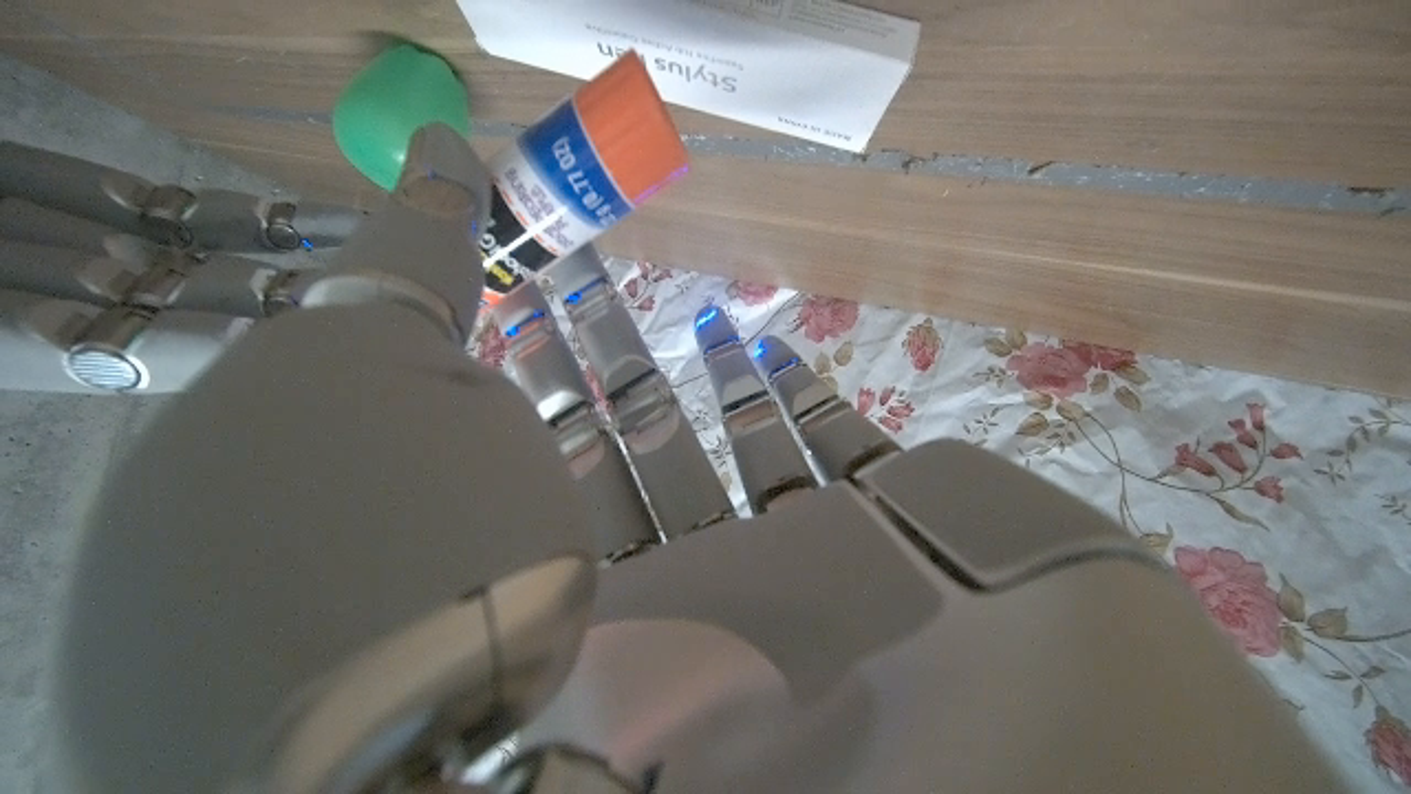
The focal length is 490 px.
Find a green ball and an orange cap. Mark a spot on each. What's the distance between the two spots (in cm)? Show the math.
Green ball: at (404, 95), depth ≈ 26.6 cm
Orange cap: at (625, 117), depth ≈ 10.5 cm
Offset in the image plane ≈ 17.2 cm
Depth offset = 26.6 - 10.5 = 16.1 cm
Straight-line distance = sqrt(offset in the image plane^2 + depth offset^2) = sqrt(17.2^2 + 16.1^2) = 23.6 cm
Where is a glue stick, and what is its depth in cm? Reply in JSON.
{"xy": [596, 157], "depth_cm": 10.8}
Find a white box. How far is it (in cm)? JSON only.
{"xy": [785, 65], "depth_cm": 19.3}
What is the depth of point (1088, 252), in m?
0.29
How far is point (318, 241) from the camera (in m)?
0.19
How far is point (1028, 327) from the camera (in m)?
0.44
